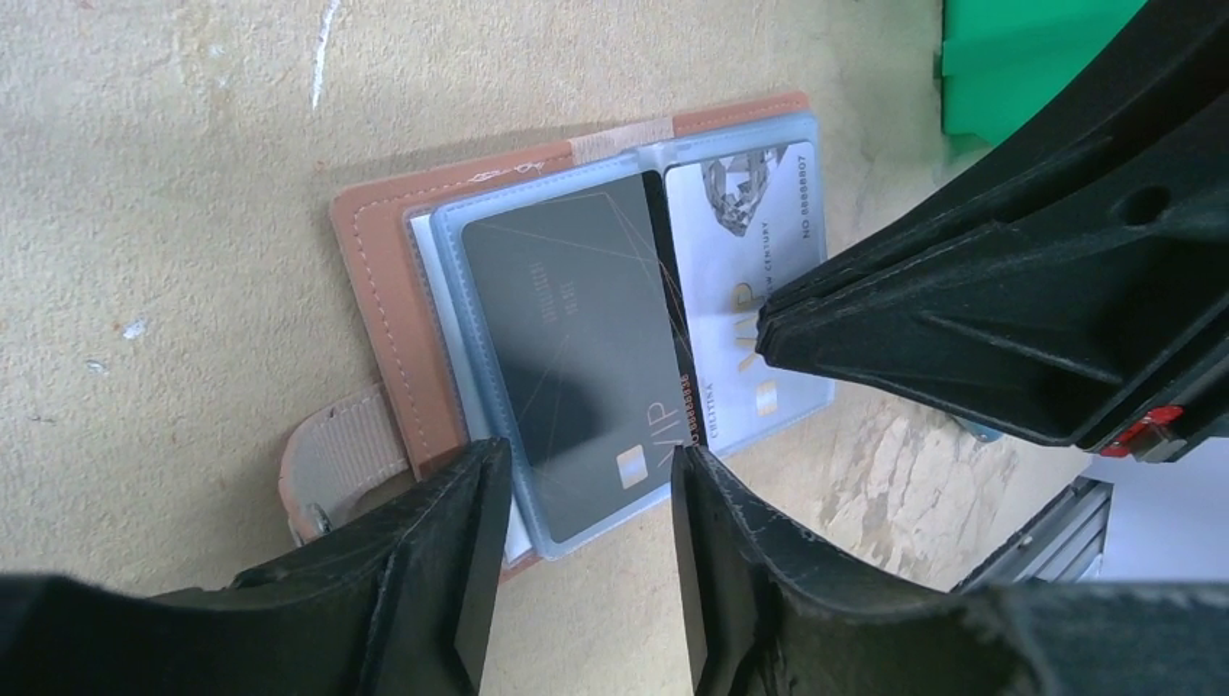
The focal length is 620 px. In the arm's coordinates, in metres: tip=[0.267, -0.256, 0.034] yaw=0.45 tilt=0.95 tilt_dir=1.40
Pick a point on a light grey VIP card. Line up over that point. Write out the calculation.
Light grey VIP card: pixel (744, 196)
Spot straight below the gripper: (563, 446)
Offset right in the image ≈ 0.054 m
Offset up in the image ≈ 0.065 m
Image right, in the arm's axes = (cos(yaw), sin(yaw)) = (cos(0.45), sin(0.45)) = (0.900, 0.435)
Image up, in the arm's axes = (-sin(yaw), cos(yaw)) = (-0.435, 0.900)
Move = offset right × image right + offset up × image up = 0.054 × (0.900, 0.435) + 0.065 × (-0.435, 0.900) = (0.020, 0.082) m
New position = tip + move = (0.267, -0.256) + (0.020, 0.082) = (0.287, -0.174) m
Length of the move = √(0.020² + 0.082²) = 0.084 m
Lined up to begin with (within 0.02 m)? 0.084 ≥ 0.02, so no
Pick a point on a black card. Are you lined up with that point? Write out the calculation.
Black card: pixel (561, 254)
Spot straight below the gripper: (563, 446)
Offset right in the image ≈ -0.003 m
Offset up in the image ≈ 0.047 m
Image right, in the arm's axes = (cos(yaw), sin(yaw)) = (cos(0.45), sin(0.45)) = (0.900, 0.435)
Image up, in the arm's axes = (-sin(yaw), cos(yaw)) = (-0.435, 0.900)
Move = offset right × image right + offset up × image up = -0.003 × (0.900, 0.435) + 0.047 × (-0.435, 0.900) = (-0.023, 0.041) m
New position = tip + move = (0.267, -0.256) + (-0.023, 0.041) = (0.244, -0.215) m
Length of the move = √((-0.023)² + 0.041²) = 0.047 m
Lined up (within 0.02 m)? 0.047 ≥ 0.02, so no
